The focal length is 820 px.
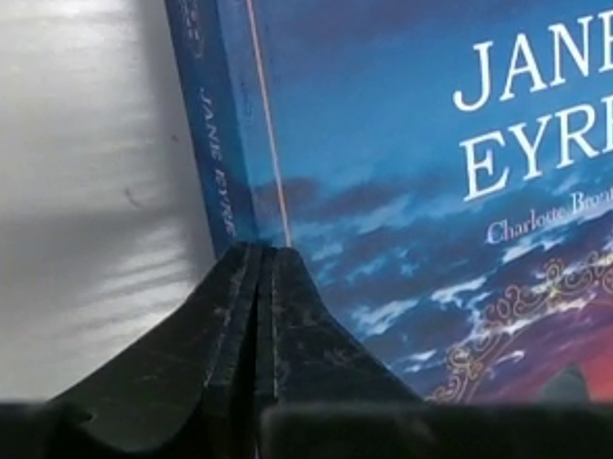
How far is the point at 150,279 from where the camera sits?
164 millimetres

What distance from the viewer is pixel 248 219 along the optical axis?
0.145 metres

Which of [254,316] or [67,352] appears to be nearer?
[254,316]

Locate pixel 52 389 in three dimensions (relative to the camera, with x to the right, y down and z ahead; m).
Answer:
(-0.050, 0.031, 0.161)

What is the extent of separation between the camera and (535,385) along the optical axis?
0.188m

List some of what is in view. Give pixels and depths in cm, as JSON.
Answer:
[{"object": "Jane Eyre book", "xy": [516, 36], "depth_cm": 15.5}]

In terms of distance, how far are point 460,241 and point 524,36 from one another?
42 millimetres

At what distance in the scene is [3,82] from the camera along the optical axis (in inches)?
5.52

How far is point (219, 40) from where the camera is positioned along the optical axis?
0.431 ft

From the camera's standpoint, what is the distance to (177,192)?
0.162 meters

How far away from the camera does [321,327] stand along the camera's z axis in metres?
0.101

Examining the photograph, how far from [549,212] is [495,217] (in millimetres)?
15

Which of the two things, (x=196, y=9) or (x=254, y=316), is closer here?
(x=254, y=316)

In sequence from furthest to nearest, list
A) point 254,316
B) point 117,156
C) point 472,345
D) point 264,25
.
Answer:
point 472,345 → point 117,156 → point 264,25 → point 254,316

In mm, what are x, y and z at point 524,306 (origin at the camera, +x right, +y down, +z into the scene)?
(47, 17, 179)

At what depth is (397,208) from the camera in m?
0.155

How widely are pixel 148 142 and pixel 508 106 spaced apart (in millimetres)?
71

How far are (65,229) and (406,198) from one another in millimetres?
65
